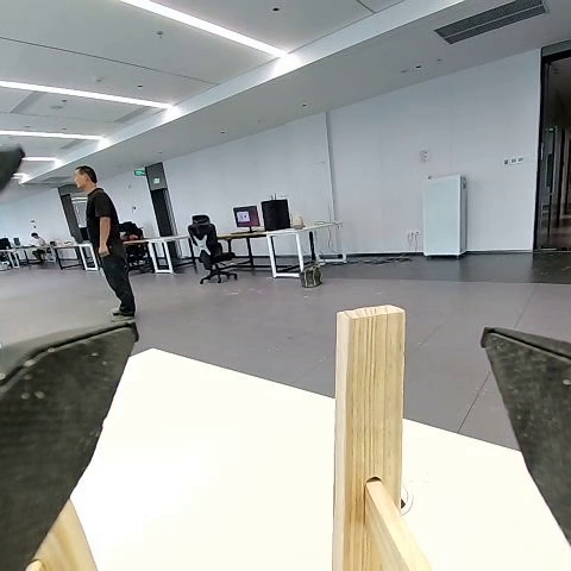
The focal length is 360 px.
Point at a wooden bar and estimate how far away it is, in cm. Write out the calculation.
Pixel: (370, 332)
Edge pixels: (335, 437), (401, 439)
Span in pixels = sqrt((401 - 335)^2 + (439 - 437)^2) = 66 px
True span ≈ 2.4 cm
Depth = focal length * true span / span in pixels = 360 * 2.4 / 66 = 13.1 cm
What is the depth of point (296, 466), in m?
0.42
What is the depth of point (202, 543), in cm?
33.3
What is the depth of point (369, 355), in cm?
12.8
